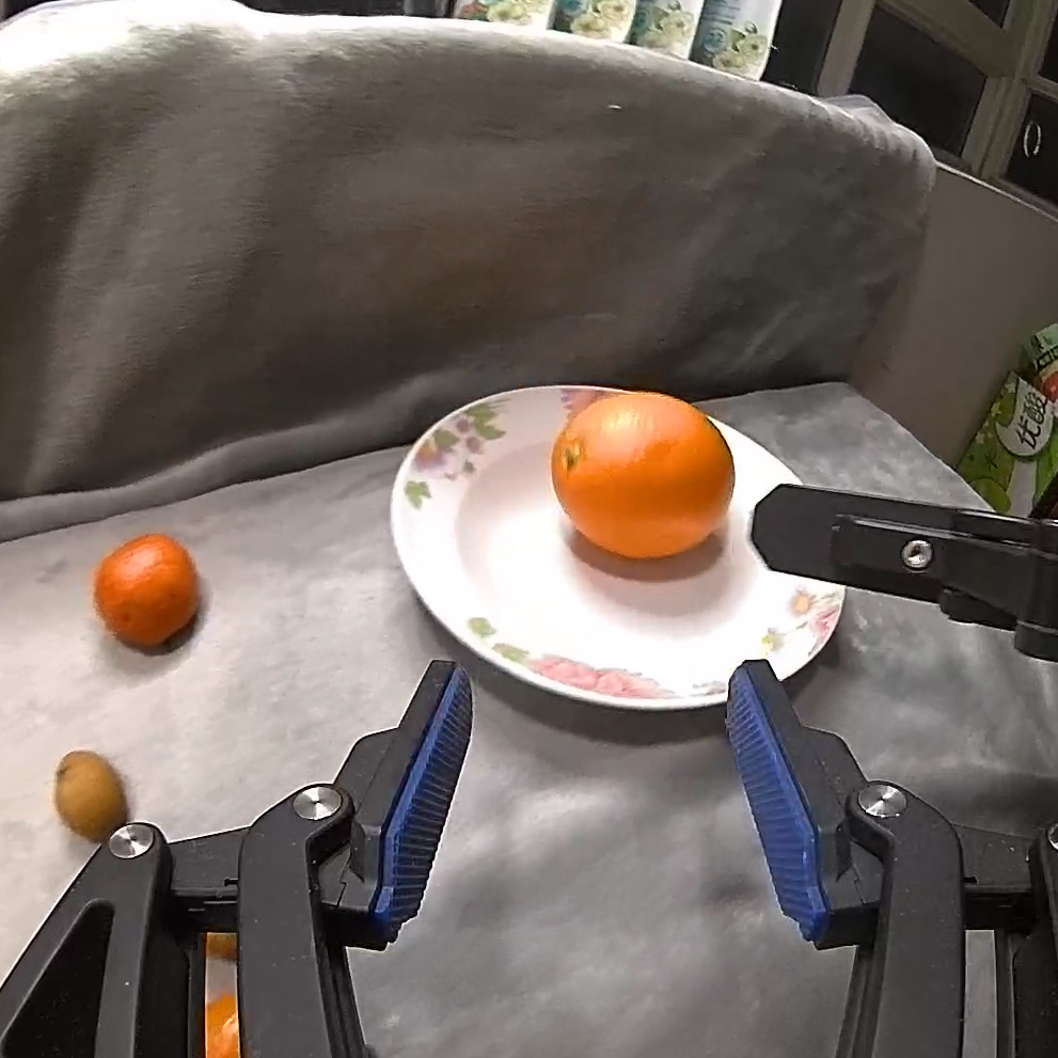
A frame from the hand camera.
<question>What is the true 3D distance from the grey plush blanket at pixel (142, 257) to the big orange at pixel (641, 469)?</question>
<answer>~8.0 inches</answer>
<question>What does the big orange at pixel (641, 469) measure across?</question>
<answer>~2.6 inches</answer>
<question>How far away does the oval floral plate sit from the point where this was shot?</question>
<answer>~9.4 inches</answer>
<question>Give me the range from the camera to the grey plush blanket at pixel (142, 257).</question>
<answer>~7.3 inches</answer>
